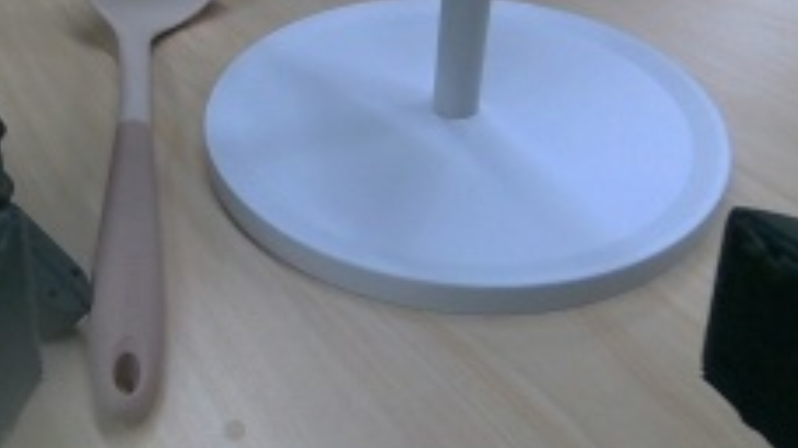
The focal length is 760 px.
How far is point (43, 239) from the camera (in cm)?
23.2
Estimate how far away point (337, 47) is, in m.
0.357
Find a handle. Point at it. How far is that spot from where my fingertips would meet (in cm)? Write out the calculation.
Where the fingertips would meet: pixel (360, 235), depth ≈ 11.2 cm
Handle: pixel (124, 323), depth ≈ 22.9 cm
Ahead = object depth - fingertip depth = 22.9 - 11.2 = 11.7 cm
Right of the fingertips ≈ -6.2 cm
Down from the fingertips ≈ 3.3 cm
Distance = √(ahead² + right² + down²) = √(11.7² + (-6.2)² + 3.3²) = 13.6 cm
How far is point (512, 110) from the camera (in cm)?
31.1
